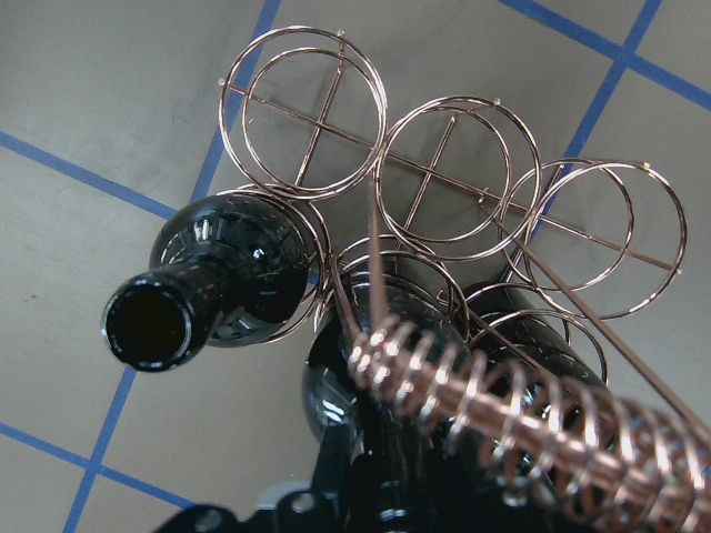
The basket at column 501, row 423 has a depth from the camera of 11.6 cm.
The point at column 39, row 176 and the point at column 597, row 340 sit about 44.7 cm from each other.
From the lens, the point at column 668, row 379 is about 41.4 cm away.
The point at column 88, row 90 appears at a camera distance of 37.0 cm.
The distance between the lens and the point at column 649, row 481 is 11.2 cm.
